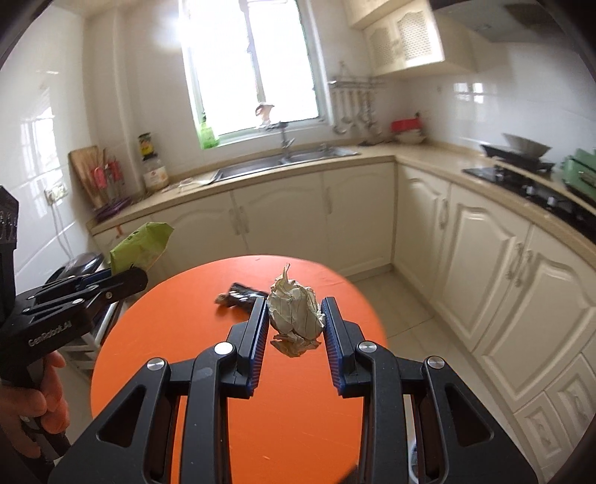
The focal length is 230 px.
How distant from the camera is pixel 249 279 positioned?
51.1cm

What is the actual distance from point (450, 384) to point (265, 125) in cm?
162.1

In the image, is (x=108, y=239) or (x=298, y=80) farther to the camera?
(x=298, y=80)

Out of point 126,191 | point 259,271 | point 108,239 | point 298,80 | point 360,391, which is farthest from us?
point 298,80

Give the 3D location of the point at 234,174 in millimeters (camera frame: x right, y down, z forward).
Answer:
(-311, -378, 1163)

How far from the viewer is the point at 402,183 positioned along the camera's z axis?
1108mm

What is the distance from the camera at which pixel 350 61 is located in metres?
1.254

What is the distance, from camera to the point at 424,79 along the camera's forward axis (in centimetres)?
113.0

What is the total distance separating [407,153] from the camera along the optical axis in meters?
1.103

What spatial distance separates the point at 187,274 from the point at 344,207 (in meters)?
0.871

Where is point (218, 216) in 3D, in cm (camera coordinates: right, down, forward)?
(-36.5, -14.0, 108.1)

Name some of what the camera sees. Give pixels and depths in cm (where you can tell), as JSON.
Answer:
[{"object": "orange table", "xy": [298, 410], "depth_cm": 24.6}, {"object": "green wrapper", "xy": [142, 246]}]

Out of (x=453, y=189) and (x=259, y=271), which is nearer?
(x=259, y=271)

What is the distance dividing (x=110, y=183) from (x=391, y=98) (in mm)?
2065

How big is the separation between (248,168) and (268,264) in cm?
86.3

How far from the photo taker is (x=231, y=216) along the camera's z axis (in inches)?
43.04

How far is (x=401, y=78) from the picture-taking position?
129.2 centimetres

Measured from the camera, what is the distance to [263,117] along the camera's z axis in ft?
4.272
